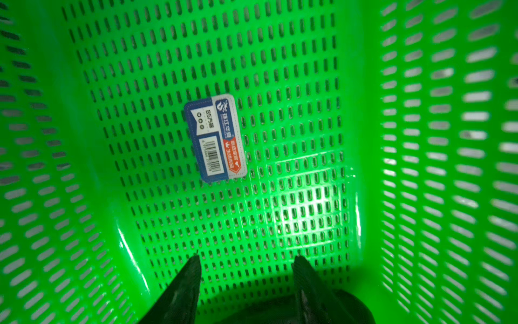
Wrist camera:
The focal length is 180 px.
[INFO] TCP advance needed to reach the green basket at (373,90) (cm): 6.5
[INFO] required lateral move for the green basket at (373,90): right
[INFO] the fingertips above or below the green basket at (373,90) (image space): below
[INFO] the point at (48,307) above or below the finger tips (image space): below
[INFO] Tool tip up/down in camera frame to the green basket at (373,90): up
